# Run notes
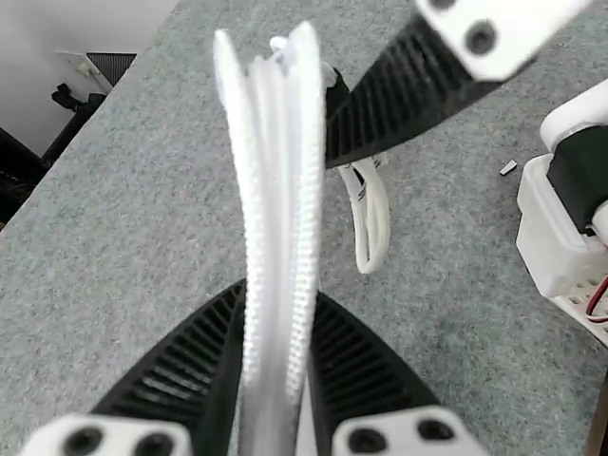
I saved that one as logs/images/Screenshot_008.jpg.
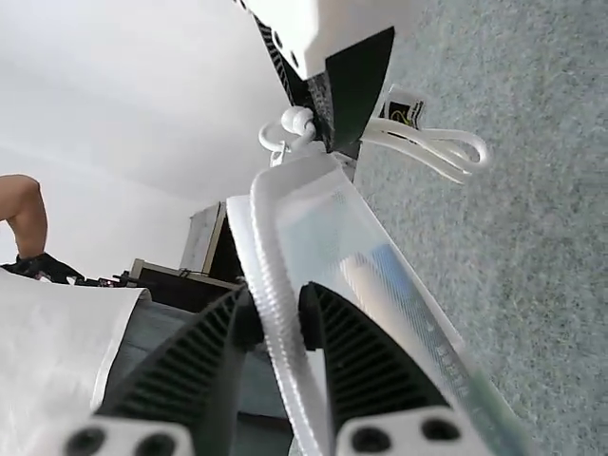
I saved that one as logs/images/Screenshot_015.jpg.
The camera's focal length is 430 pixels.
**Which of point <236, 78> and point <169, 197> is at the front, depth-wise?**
Point <236, 78>

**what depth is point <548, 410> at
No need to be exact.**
0.28 m

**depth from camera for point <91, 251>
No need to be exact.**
1.81 m

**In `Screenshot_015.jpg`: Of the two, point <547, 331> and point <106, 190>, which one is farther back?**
Point <106, 190>

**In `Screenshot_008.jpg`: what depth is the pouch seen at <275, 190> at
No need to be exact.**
0.10 m

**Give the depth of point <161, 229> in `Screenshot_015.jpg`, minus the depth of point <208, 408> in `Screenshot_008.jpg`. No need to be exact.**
1.70 m

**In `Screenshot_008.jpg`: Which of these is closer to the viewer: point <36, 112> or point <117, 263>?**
Point <117, 263>

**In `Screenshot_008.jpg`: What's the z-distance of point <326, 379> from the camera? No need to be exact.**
0.09 m

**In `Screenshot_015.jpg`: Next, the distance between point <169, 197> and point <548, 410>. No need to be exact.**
1.58 m

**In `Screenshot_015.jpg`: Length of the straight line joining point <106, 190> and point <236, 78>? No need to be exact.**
0.67 m

